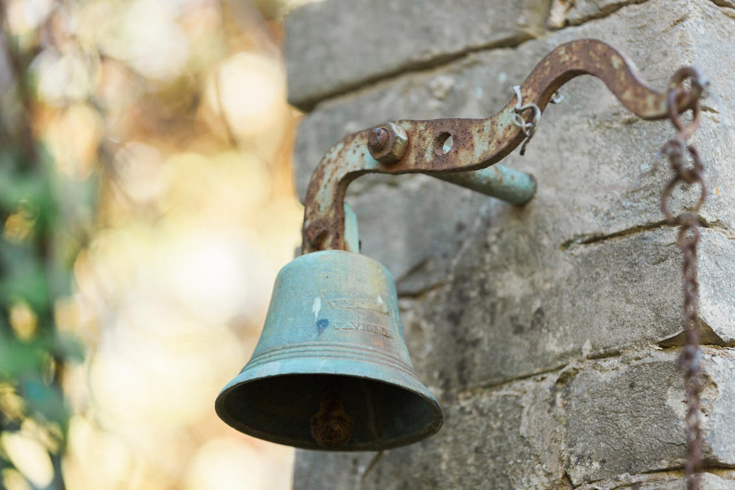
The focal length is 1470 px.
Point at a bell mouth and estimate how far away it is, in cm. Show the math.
Location: (308, 400)
Opposite edges: (215, 405), (442, 418)
Size in pixels = √((442 − 215)² + (418 − 405)²) = 227 px
True size ≈ 15.6 cm
Distance = focal length × true size ÷ size in pixels = 1470 × 15.6 ÷ 227 = 101.0 cm
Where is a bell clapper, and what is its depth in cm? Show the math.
Location: (332, 418)
Opposite edges: (331, 446), (333, 381)
Size in pixels = √((333 − 331)² + (446 − 381)²) = 65 px
True size ≈ 4.3 cm
Distance = focal length × true size ÷ size in pixels = 1470 × 4.3 ÷ 65 = 97.2 cm
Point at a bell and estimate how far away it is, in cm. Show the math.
Location: (332, 362)
Opposite edges: (329, 250), (332, 449)
Size in pixels = √((332 − 329)² + (449 − 250)²) = 199 px
True size ≈ 13.0 cm
Distance = focal length × true size ÷ size in pixels = 1470 × 13.0 ÷ 199 = 96.0 cm
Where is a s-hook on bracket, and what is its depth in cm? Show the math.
Location: (478, 139)
Opposite edges: (304, 209), (695, 68)
Size in pixels = √((695 − 304)² + (209 − 68)²) = 416 px
True size ≈ 26.1 cm
Distance = focal length × true size ÷ size in pixels = 1470 × 26.1 ÷ 416 = 92.2 cm
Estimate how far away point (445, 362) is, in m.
1.09
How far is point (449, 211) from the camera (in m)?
1.14
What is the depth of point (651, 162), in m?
1.00
